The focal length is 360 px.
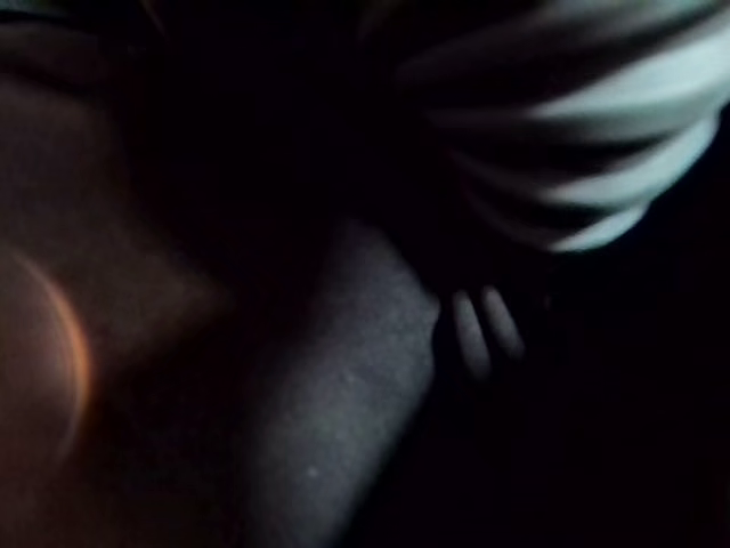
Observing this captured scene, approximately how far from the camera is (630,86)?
7.4 cm

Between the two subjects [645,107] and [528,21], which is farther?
[645,107]

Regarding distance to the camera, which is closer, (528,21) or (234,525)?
(528,21)

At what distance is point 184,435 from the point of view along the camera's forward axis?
0.316 feet

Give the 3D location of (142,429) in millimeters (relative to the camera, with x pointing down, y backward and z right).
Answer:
(38, -100, -65)

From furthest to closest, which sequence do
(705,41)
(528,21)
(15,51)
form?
1. (15,51)
2. (705,41)
3. (528,21)

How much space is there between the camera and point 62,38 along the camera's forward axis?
8.7cm

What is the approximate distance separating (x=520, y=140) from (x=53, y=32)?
11.6cm

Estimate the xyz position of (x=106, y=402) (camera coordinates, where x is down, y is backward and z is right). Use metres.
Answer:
(0.032, -0.103, -0.078)

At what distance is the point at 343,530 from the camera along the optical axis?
75 millimetres

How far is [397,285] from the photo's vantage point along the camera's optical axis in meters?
0.083

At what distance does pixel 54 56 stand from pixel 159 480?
0.108 metres

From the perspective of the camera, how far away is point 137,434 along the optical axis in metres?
0.099

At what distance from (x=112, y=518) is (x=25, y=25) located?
4.82 inches

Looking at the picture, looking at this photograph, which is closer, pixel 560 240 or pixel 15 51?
pixel 560 240

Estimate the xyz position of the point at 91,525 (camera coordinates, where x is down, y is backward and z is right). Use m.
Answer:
(0.054, -0.081, -0.065)

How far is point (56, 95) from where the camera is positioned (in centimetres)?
9.5

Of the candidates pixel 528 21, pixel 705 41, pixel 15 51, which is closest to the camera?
pixel 528 21

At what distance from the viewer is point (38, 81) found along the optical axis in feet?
0.313

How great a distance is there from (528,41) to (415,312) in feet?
0.197

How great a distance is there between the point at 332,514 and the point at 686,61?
119 millimetres

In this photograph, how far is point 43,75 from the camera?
0.092 m
